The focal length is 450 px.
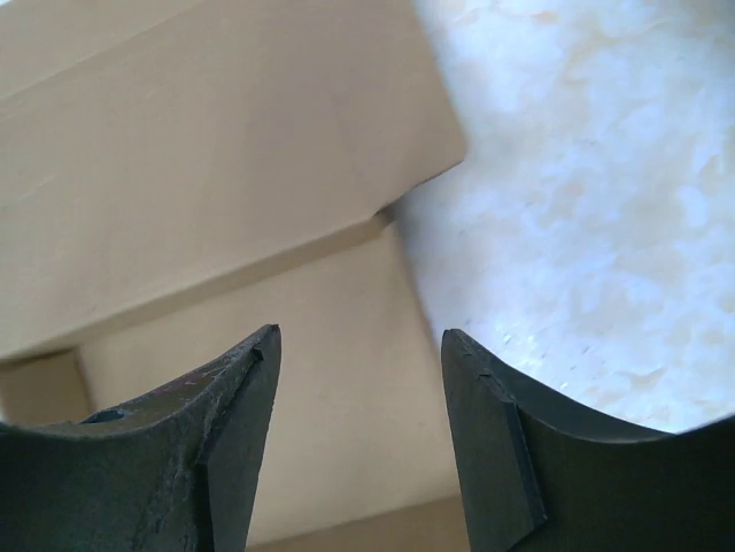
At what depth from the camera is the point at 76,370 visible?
0.33 meters

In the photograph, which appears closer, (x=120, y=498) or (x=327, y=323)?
(x=120, y=498)

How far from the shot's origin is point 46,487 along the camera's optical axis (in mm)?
46

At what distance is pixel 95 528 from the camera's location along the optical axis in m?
0.05

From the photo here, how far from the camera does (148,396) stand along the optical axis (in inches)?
3.46

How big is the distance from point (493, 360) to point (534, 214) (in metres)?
0.19

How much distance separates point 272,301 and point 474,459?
0.22 meters

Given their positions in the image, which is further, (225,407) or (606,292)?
(606,292)

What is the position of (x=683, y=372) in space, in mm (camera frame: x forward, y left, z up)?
(271, -193, -56)

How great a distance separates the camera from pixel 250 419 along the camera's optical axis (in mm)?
111

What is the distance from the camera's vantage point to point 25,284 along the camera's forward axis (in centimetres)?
26.6

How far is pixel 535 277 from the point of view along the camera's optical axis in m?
0.28

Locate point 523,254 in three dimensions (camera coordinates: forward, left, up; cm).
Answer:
(27.8, -9.6, 1.5)

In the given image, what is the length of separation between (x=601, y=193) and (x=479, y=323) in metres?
0.11

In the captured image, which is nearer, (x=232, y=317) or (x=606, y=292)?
(x=606, y=292)

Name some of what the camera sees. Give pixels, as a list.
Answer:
- cardboard (208, 150)

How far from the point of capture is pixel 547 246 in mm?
276

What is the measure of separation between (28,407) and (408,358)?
0.25 m
